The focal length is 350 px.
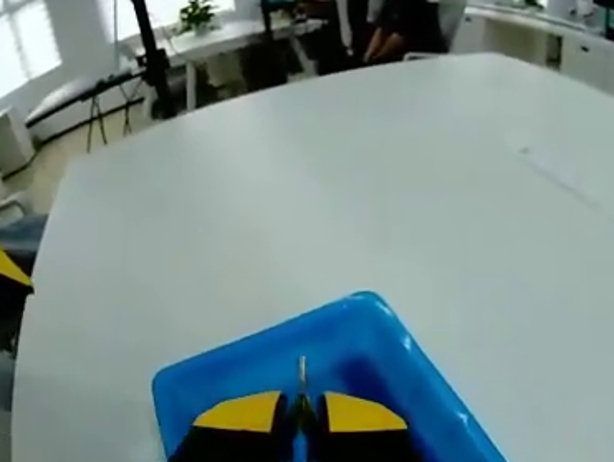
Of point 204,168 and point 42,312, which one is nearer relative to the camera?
point 42,312

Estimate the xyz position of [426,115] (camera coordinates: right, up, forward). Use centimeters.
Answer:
(18.1, 17.4, 49.0)

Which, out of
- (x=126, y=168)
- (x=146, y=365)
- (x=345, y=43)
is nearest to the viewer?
(x=146, y=365)

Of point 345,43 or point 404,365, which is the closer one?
point 404,365

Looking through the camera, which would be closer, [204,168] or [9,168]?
[204,168]

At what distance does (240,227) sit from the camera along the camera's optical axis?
12.73 inches

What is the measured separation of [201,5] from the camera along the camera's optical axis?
93.01 inches

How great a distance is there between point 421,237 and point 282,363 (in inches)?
6.53

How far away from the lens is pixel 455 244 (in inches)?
10.73

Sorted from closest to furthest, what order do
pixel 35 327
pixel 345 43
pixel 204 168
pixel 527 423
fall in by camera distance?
pixel 527 423 < pixel 35 327 < pixel 204 168 < pixel 345 43

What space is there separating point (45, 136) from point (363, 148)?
4150 millimetres

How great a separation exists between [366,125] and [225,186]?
0.22 metres

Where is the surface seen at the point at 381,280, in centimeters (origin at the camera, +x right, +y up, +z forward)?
(5.5, -3.7, 25.3)

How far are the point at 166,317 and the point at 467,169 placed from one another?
13.14 inches

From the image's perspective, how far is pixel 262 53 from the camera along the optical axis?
2.29 m

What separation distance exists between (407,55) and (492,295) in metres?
1.76

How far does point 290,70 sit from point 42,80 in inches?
113.82

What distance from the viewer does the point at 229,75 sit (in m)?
2.53

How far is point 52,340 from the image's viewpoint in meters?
0.23

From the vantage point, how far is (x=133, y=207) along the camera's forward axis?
14.88 inches

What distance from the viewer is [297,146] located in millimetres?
443

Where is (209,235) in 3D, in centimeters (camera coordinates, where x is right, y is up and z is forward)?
(-9.1, -0.5, 31.8)

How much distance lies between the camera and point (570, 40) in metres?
1.57
